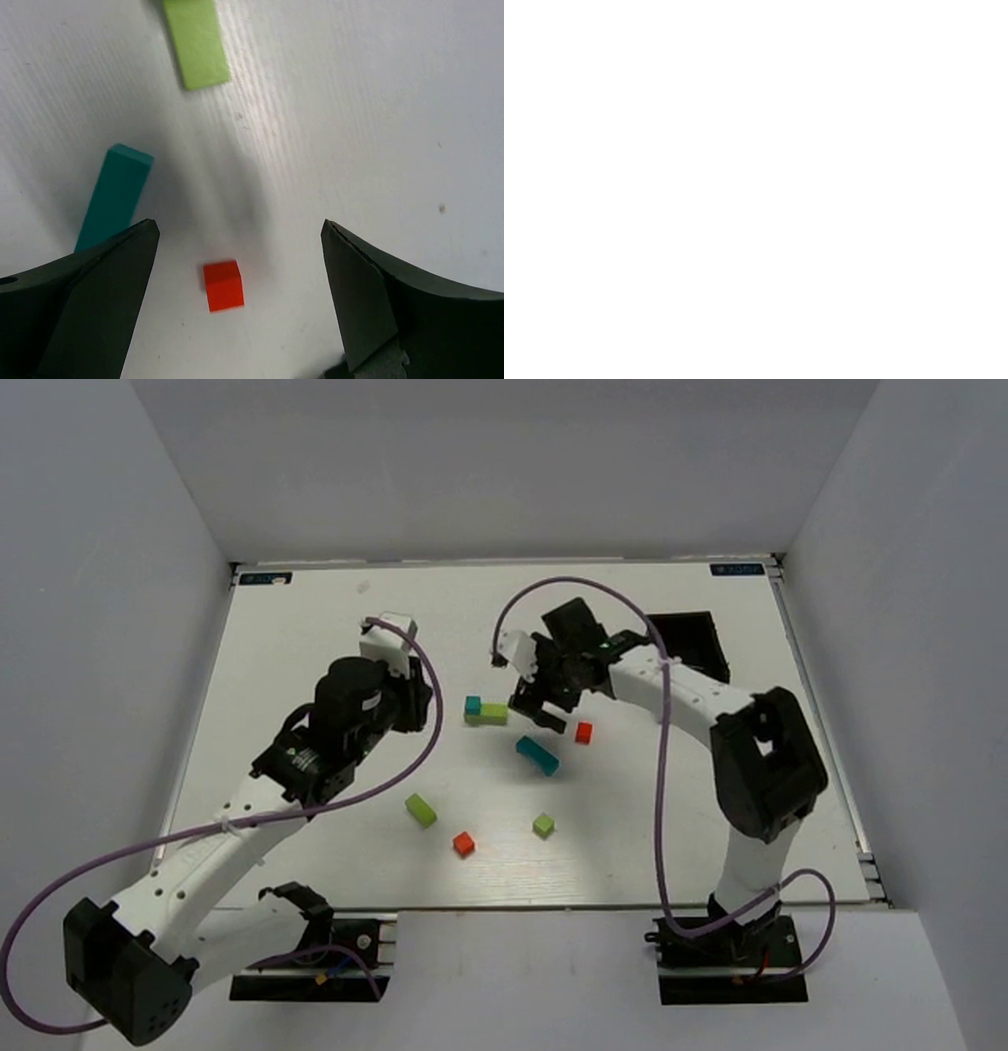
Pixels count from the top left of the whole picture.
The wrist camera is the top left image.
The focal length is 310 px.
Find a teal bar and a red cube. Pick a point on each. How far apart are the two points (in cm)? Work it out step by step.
Teal bar: at (117, 194), depth ≈ 17.9 cm
Red cube: at (222, 285), depth ≈ 21.3 cm
Gap in the image plane ≈ 8.6 cm
Depth gap = 21.3 - 17.9 = 3.4 cm
Distance = √(gap in the image plane² + depth gap²) = √(8.6² + 3.4²) = 9.2 cm
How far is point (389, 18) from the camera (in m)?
0.202
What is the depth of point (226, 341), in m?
0.256
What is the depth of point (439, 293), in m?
0.065
